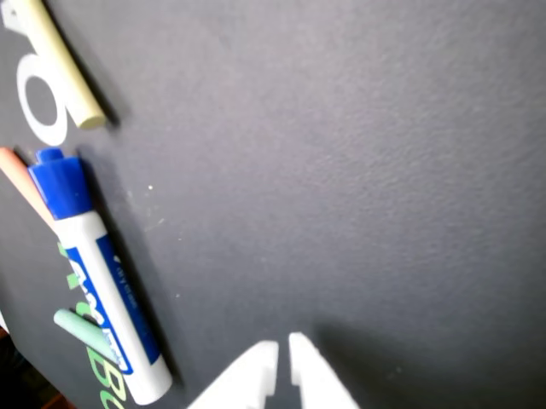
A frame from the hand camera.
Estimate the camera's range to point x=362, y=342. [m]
0.09 m

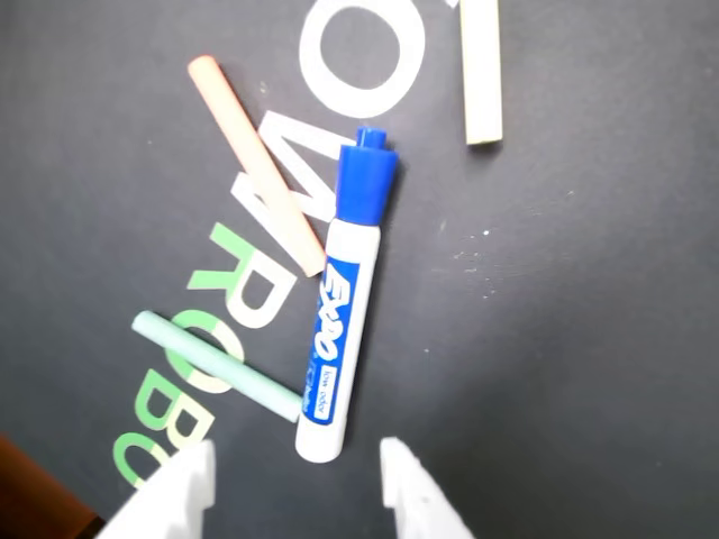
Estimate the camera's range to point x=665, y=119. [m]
0.11 m

